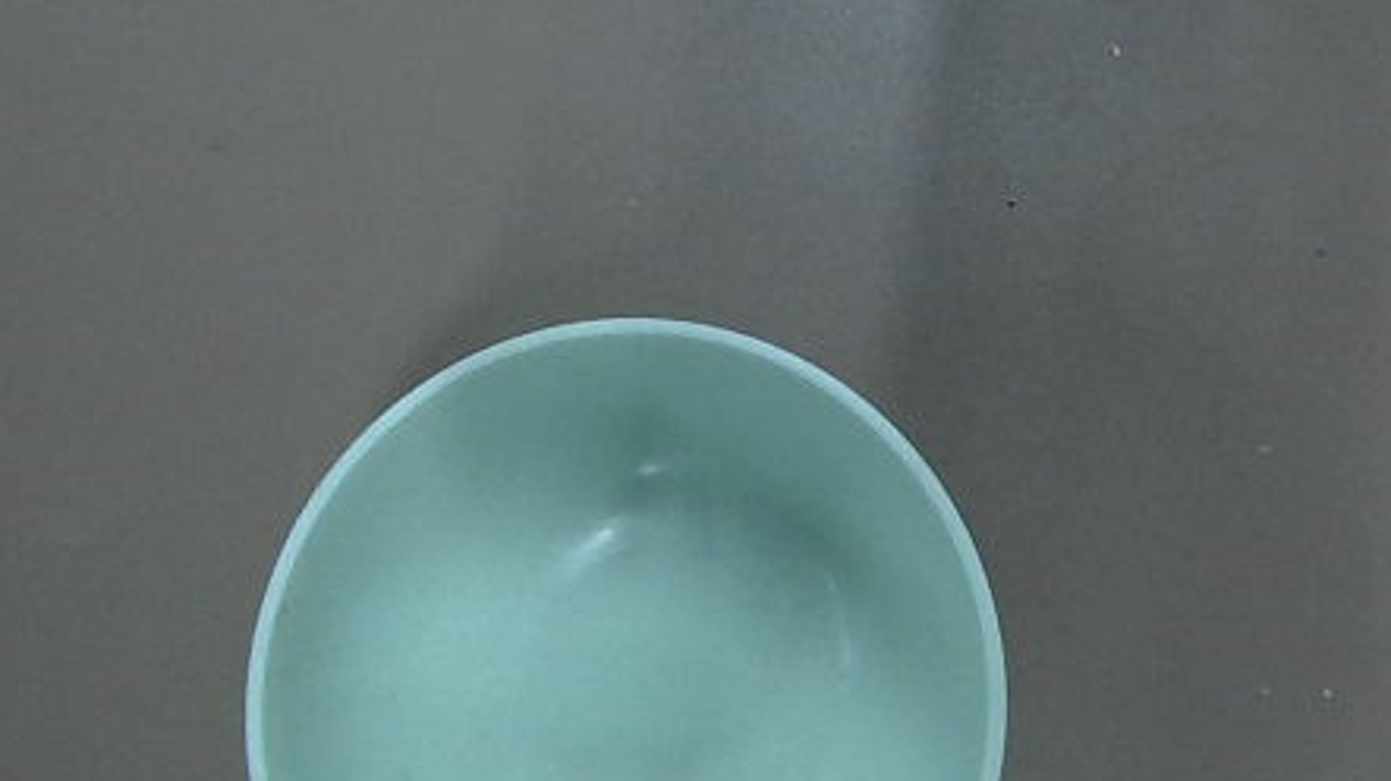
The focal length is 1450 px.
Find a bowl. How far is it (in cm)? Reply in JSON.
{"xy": [627, 666], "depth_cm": 30.9}
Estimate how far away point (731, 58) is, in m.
0.339
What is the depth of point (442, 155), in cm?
33.6
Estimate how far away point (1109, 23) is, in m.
0.338
